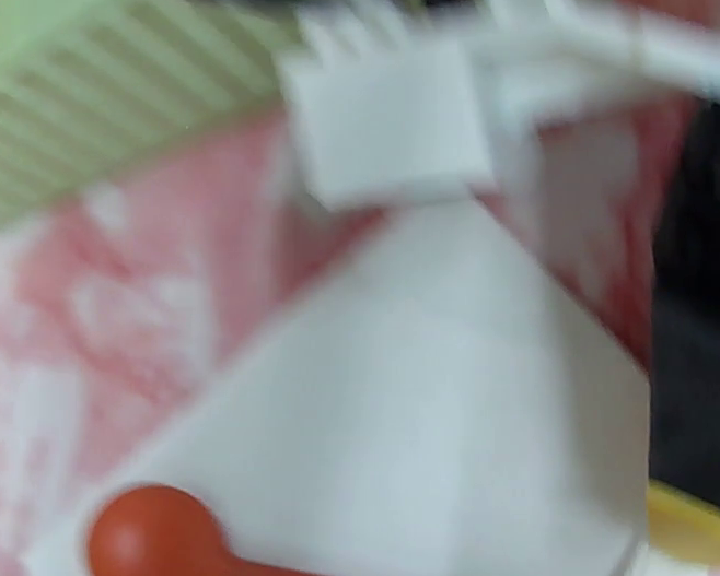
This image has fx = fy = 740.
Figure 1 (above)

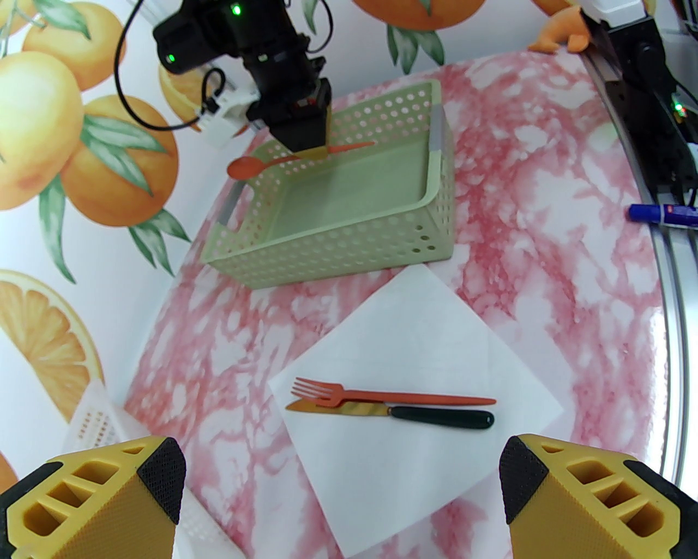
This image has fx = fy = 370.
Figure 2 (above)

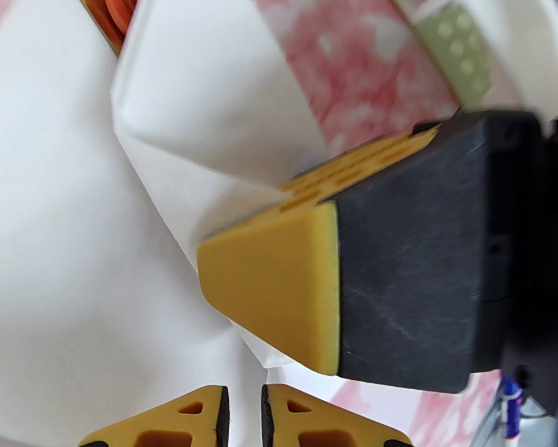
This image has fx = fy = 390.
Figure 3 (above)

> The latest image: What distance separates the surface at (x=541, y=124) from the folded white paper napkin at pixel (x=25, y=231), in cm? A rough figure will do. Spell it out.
thirteen centimetres
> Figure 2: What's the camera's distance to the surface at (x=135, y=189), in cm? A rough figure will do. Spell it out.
fifty-nine centimetres
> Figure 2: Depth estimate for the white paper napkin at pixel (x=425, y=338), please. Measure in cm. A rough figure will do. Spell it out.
thirty centimetres
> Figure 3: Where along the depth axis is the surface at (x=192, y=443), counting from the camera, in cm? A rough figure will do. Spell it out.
seven centimetres
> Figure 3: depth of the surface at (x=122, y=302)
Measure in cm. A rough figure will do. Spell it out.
ten centimetres
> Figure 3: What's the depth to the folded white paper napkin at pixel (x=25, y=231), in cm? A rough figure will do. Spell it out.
nine centimetres
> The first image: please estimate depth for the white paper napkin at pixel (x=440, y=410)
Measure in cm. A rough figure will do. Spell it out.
twenty centimetres
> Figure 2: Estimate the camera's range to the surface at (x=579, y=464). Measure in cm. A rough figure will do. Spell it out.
seven centimetres
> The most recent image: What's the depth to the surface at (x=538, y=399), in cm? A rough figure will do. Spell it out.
seven centimetres
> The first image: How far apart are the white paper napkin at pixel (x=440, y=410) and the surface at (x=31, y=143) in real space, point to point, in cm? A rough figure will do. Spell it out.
sixteen centimetres
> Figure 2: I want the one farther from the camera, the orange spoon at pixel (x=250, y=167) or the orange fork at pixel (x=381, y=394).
the orange spoon
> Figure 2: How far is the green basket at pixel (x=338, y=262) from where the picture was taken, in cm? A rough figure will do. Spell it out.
thirty-seven centimetres
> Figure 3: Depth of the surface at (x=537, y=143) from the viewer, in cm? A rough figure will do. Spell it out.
seven centimetres
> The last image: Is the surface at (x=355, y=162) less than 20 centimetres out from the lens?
yes
